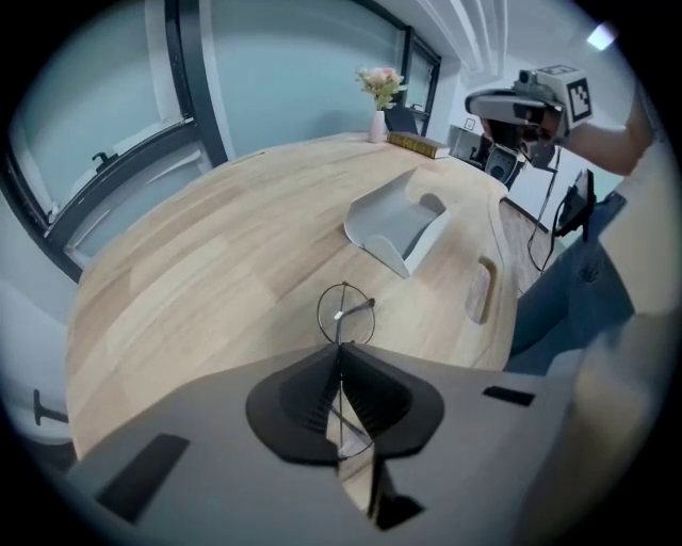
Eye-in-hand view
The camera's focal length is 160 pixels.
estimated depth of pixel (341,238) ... 20.0cm
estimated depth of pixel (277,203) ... 24.8cm
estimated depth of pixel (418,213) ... 23.8cm
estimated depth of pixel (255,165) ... 37.1cm
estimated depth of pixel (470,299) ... 15.2cm
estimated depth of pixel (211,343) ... 11.8cm
